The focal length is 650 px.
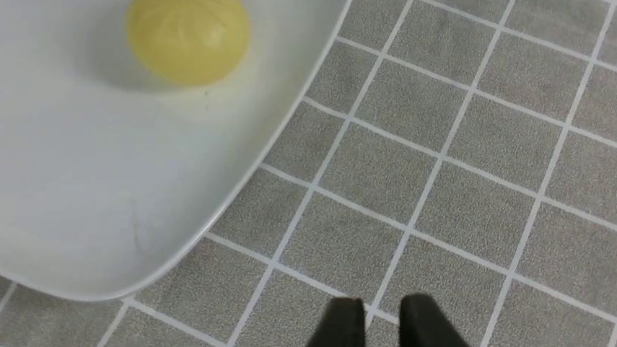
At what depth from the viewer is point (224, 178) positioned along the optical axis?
299mm

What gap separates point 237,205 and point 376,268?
7.0cm

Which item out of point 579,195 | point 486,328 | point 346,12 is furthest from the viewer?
point 346,12

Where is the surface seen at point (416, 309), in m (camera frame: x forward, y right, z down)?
(0.107, 0.018, 0.022)

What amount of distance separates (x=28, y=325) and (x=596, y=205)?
0.26 meters

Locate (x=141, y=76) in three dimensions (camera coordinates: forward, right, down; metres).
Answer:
(0.329, -0.082, -0.047)

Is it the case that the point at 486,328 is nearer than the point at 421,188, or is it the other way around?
the point at 486,328

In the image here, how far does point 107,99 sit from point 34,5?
0.07m

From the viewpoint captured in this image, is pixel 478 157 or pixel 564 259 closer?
pixel 564 259

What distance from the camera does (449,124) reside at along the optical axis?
1.024 feet

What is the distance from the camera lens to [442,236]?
11.45 inches

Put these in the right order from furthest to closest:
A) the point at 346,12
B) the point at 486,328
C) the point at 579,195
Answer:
the point at 346,12 > the point at 579,195 > the point at 486,328

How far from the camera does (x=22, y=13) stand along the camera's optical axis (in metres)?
0.35

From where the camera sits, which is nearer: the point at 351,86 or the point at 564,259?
the point at 564,259

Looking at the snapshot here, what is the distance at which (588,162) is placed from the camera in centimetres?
30.0

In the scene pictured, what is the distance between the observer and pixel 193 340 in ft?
0.92

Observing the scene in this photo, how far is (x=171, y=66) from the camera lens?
0.980ft

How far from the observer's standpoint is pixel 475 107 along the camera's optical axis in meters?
0.32

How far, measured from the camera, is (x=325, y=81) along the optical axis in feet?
1.07

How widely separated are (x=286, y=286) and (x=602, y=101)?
0.18 meters

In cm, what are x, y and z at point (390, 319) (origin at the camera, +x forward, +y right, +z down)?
(27.8, 3.5, 6.3)

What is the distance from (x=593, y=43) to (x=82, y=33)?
0.849ft

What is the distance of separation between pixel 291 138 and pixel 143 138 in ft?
0.23
